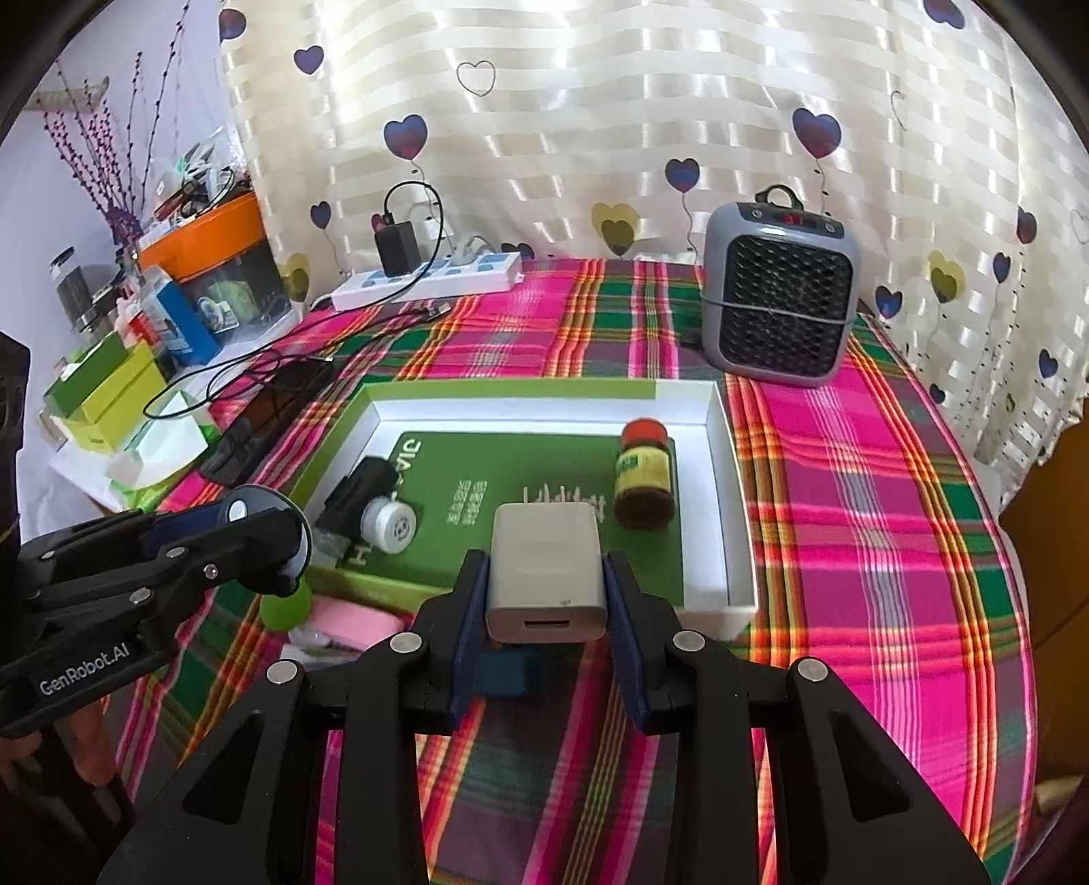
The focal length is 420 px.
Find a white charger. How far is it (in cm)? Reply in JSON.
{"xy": [546, 576], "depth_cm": 10.8}
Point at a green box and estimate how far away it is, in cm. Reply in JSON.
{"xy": [739, 545], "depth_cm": 17.1}
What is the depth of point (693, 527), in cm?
20.7
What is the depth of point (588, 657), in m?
0.17
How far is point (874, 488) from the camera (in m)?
0.21
